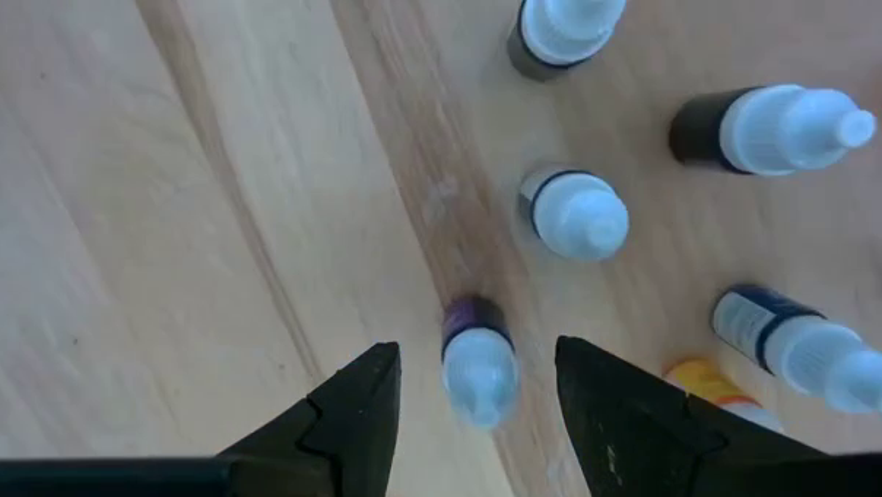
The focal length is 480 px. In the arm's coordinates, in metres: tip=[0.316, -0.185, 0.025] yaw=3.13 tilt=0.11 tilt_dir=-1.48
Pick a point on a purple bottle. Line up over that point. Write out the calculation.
Purple bottle: pixel (475, 364)
Spot straight below the gripper: (475, 350)
Offset right in the image ≈ 0.000 m
Offset up in the image ≈ 0.000 m
Image right, in the arm's axes = (cos(yaw), sin(yaw)) = (cos(3.13), sin(3.13)) = (-1.000, 0.012)
Image up, in the arm's axes = (-sin(yaw), cos(yaw)) = (-0.012, -1.000)
Move = offset right × image right + offset up × image up = 0.000 × (-1.000, 0.012) + 0.000 × (-0.012, -1.000) = (0.000, 0.000) m
New position = tip + move = (0.316, -0.185) + (0.000, 0.000) = (0.316, -0.185) m
Distance to move = √(0.000² + 0.000²) = 0.000 m
Lined up to begin with (within 0.02 m)? 0.000 < 0.02, so yes
